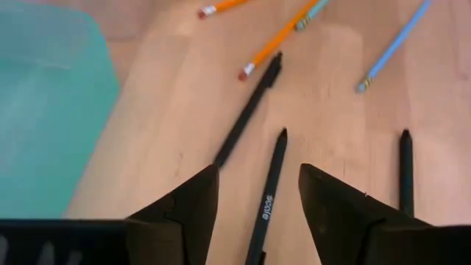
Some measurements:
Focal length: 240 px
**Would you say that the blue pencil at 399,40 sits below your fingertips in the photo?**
no

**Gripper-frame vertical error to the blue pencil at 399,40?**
up 6.5 centimetres

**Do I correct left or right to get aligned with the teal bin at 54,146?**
left

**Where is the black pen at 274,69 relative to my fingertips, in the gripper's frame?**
right 2.6 centimetres, then up 3.5 centimetres, then forward 15.1 centimetres

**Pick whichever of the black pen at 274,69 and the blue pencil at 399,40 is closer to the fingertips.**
black pen

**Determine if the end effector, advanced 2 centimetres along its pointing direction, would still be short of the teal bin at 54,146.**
yes

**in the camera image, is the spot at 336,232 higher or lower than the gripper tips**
lower

